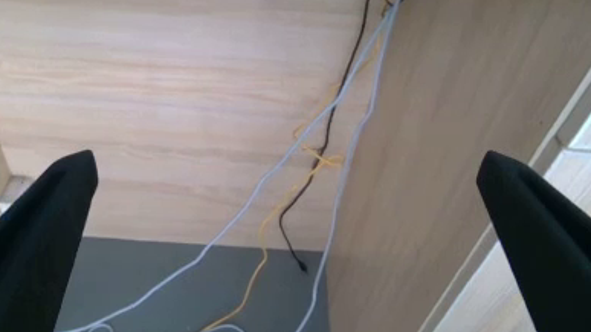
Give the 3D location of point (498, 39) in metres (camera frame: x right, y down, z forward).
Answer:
(0.201, -0.125, 0.535)

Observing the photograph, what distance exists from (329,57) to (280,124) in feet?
0.59

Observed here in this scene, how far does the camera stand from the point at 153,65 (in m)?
0.95

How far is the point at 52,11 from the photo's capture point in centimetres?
87.4

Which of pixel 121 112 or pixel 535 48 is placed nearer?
pixel 535 48

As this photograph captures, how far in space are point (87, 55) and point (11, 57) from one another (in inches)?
5.80

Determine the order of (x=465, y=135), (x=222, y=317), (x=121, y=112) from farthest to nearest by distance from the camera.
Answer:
(x=222, y=317)
(x=121, y=112)
(x=465, y=135)

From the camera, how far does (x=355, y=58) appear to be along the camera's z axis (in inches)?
36.74

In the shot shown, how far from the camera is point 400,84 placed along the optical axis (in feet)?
2.70

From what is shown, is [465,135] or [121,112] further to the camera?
[121,112]

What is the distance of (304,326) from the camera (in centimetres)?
119.0

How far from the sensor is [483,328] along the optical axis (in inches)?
23.86

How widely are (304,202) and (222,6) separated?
500 millimetres

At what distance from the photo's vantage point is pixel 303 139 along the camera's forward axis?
1.07m

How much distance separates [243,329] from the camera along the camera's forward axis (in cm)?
116.9

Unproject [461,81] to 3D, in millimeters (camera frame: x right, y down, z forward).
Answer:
(189, -95, 609)

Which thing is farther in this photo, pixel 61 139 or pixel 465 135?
pixel 61 139

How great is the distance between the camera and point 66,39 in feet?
2.98

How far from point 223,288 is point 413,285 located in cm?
63.3

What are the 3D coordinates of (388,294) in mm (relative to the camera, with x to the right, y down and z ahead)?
(143, 200, 803)

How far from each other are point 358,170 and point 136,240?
61.2cm

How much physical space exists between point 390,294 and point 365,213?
0.658 ft

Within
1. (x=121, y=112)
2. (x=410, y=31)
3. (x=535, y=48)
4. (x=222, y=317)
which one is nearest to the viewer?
(x=535, y=48)
